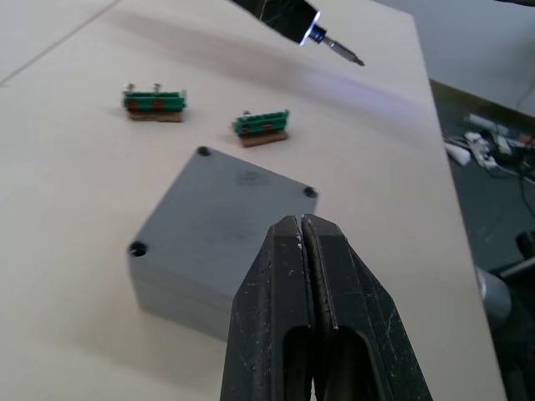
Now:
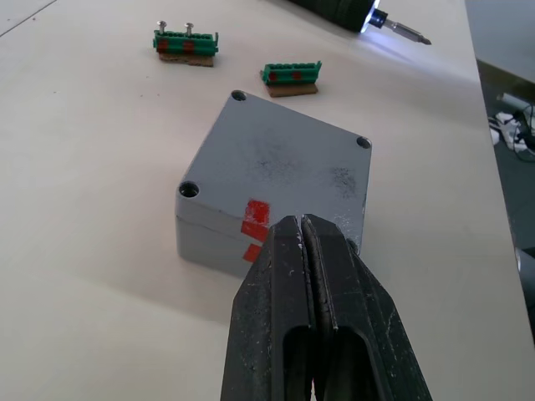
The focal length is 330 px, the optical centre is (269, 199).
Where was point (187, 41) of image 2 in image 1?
[155, 100]
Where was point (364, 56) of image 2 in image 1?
[330, 100]
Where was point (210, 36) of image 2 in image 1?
[177, 93]
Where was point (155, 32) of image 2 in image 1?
[124, 93]
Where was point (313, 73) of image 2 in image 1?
[282, 121]
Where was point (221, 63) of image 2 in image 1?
[190, 118]
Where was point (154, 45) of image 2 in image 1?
[123, 105]
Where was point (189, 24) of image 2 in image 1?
[157, 85]
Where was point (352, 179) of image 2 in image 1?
hidden
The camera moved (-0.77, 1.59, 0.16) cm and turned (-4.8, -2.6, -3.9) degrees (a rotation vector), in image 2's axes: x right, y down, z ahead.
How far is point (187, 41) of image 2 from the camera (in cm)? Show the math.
Match in image 1: (155, 100)
Lens distortion: small
Without the rotation = (155, 100) rotated by (4.8, 2.6, 3.9) degrees = (176, 63)
Disparity in y = 63 − 41 = 22 px
Pixels from centre = 63 − 199 = -136 px
Depth = (focal length × move down − pixels from centre × move ahead) ÷ disparity = (330 × 1.59 − (-136) × 0.16) ÷ 22 = (524.7 − (-21.76)) ÷ 22 = 546.46 ÷ 22 = 24.8 cm
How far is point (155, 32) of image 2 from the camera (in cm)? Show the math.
Match in image 1: (124, 93)
Lens distortion: small
Without the rotation = (124, 93) rotated by (4.8, 2.6, 3.9) degrees = (146, 55)
Disparity in y = 55 − 32 = 23 px
Pixels from centre = 55 − 199 = -144 px
Depth = (focal length × move down − pixels from centre × move ahead) ÷ disparity = (330 × 1.59 − (-144) × 0.16) ÷ 23 = (524.7 − (-23.04)) ÷ 23 = 547.74 ÷ 23 = 23.8 cm
